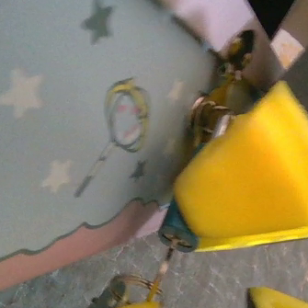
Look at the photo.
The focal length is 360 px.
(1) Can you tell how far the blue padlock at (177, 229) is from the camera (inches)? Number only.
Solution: 3.3
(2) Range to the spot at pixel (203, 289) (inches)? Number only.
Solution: 10.1
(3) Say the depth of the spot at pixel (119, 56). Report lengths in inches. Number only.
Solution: 2.5
